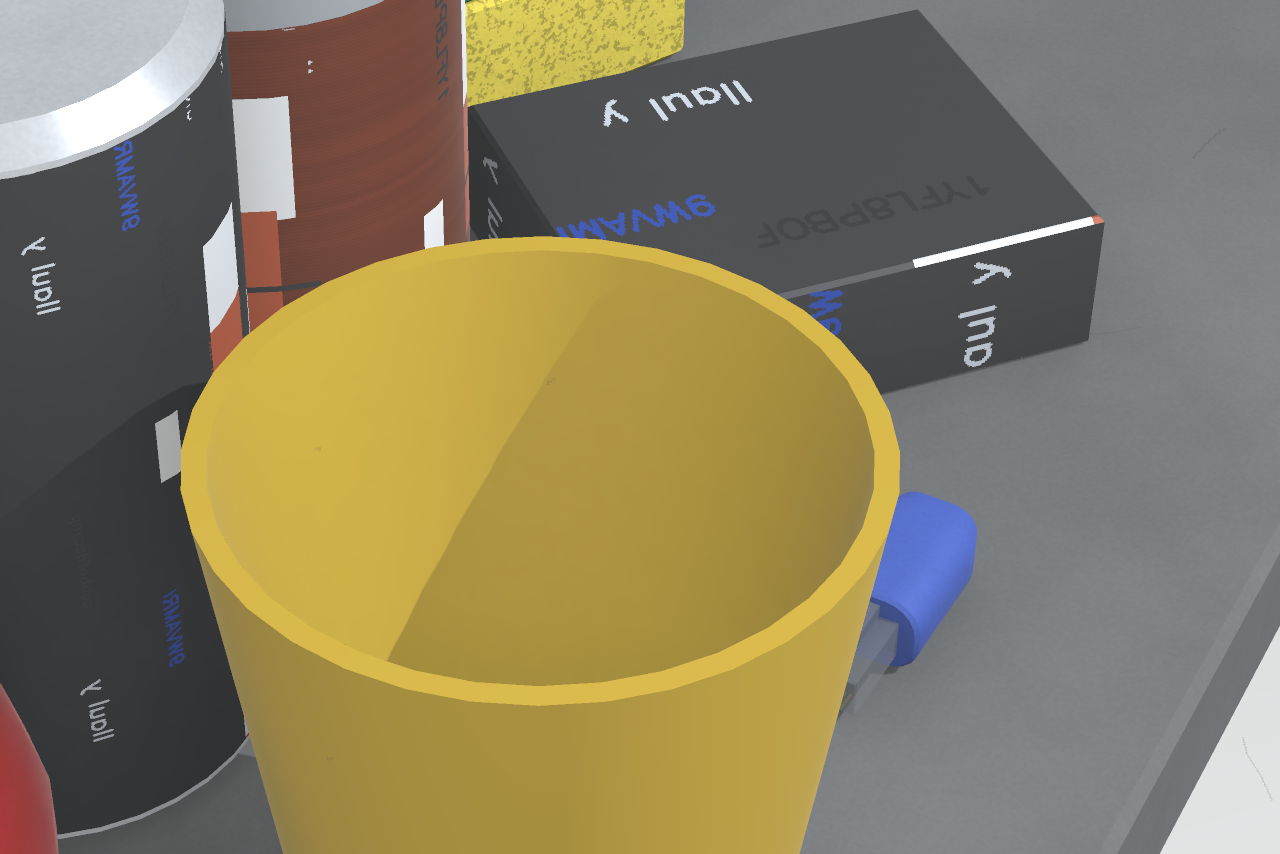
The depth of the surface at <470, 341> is 16.1 inches.
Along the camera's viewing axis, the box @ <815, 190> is 20.9 inches out.
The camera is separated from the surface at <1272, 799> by 55.5 inches.
